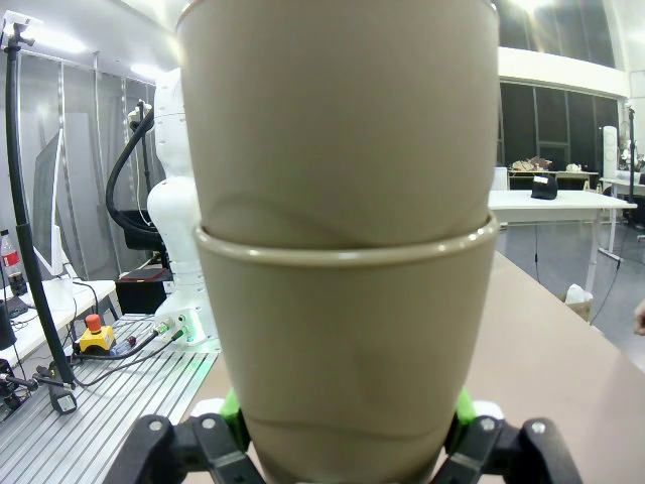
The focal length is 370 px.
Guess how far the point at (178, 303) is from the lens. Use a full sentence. The point at (178, 303) sits 83.0 cm from the camera.
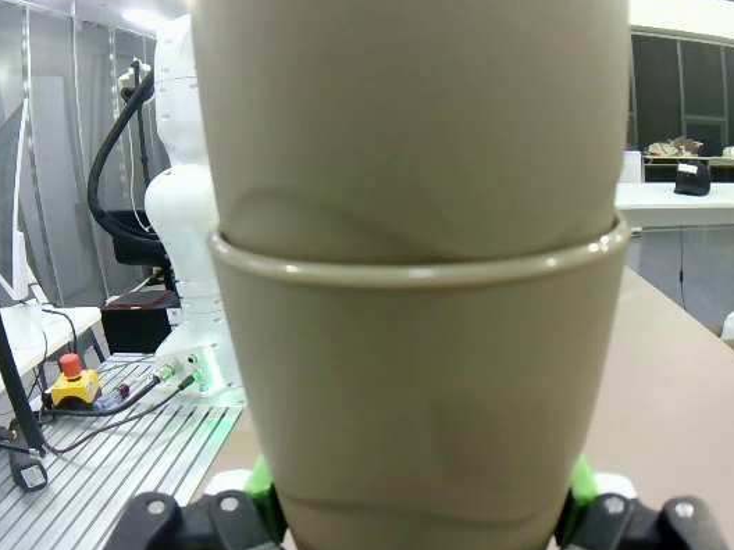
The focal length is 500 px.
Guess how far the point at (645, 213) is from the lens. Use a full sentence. The point at (645, 213) sits 169.0 cm from the camera.
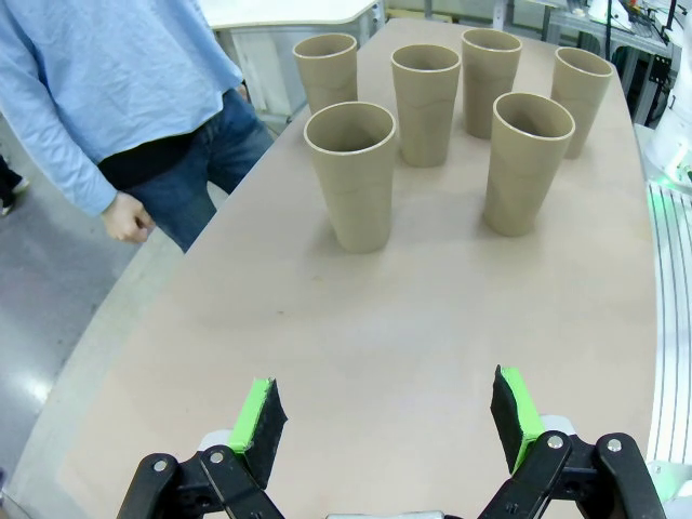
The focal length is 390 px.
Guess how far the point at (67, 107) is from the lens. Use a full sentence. The point at (67, 107) sits 49.2 cm from the camera.
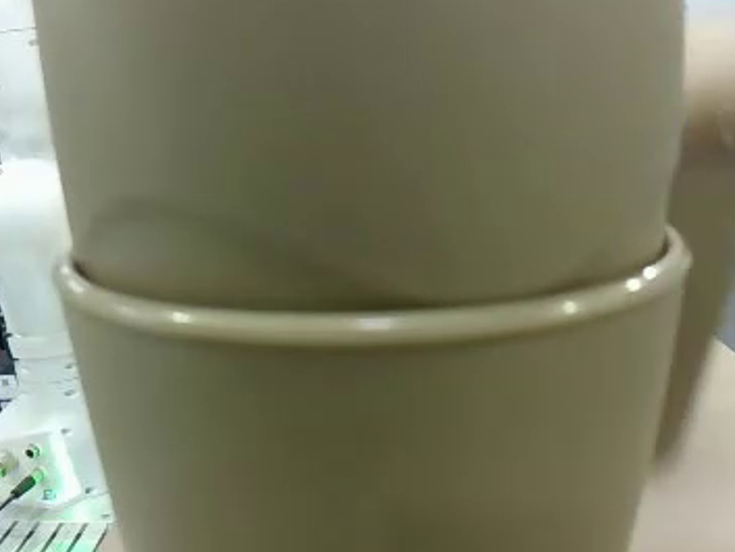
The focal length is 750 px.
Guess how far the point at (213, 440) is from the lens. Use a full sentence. The point at (213, 440) sits 6.8 cm from the camera.
